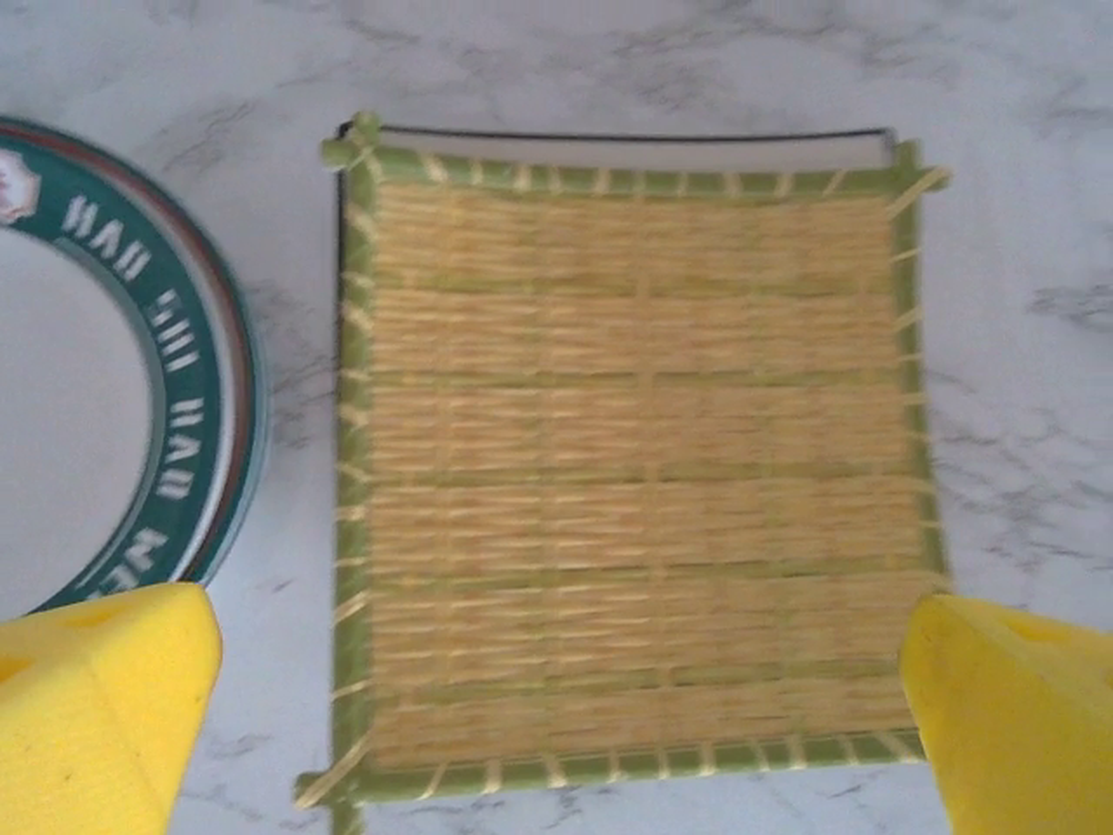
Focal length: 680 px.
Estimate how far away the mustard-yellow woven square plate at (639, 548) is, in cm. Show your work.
Physical span ≈ 21.0 cm
Edges: (618, 778), (644, 173)
Span in the image = √((644 − 618)² + (778 − 173)²) = 606 px
Depth = focal length × physical span / span in the image = 680 × 21.0 / 606 = 23.6 cm
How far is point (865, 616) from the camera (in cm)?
23.4
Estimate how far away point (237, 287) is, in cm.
22.0
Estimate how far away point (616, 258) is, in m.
0.25
